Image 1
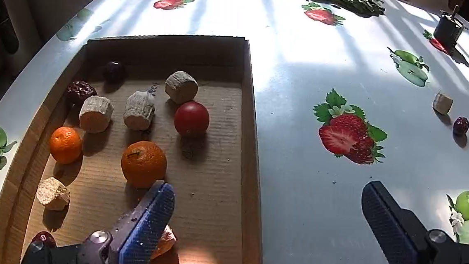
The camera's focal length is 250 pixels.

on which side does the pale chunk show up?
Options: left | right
left
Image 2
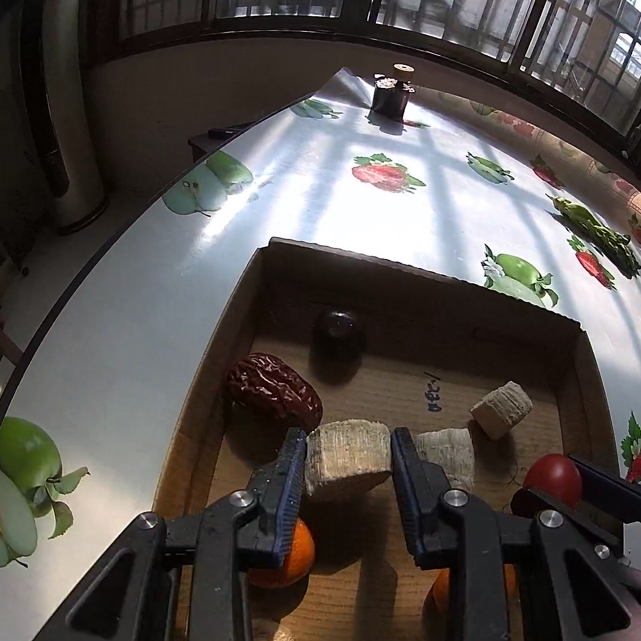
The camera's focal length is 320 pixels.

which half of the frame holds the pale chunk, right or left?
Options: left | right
right
